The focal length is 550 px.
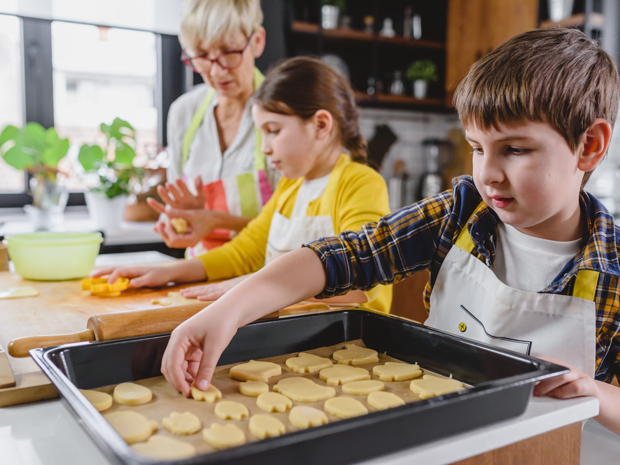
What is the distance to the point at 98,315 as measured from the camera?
0.73m

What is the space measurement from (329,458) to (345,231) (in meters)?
0.54

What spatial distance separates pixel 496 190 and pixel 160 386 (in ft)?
1.70

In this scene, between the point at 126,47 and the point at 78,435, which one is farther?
the point at 126,47

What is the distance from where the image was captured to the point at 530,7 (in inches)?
125

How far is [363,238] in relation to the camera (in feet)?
3.12

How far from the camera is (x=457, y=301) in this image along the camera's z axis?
3.04 ft

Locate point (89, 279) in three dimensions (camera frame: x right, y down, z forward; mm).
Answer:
(-490, 103, 1222)

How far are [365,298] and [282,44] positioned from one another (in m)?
2.33

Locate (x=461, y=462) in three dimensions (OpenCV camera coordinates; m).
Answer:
(0.15, 0.22, 0.53)

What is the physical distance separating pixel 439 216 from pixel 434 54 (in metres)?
3.16

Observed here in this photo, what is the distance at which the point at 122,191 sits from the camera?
8.18 ft

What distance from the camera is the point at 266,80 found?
56.0 inches

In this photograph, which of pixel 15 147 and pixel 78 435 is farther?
pixel 15 147

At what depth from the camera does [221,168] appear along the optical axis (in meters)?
1.74

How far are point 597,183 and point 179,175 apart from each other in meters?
2.25

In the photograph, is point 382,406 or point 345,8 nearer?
point 382,406

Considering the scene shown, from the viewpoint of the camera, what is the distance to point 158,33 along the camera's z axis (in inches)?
118

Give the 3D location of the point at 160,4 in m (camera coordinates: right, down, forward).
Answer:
(-0.78, -1.20, 2.89)

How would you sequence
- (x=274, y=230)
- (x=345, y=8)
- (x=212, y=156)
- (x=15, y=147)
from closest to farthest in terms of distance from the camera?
(x=274, y=230) → (x=212, y=156) → (x=15, y=147) → (x=345, y=8)

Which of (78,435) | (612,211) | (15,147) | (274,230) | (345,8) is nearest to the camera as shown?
(78,435)

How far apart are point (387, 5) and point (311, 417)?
3.60 m

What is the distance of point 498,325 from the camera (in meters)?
0.85
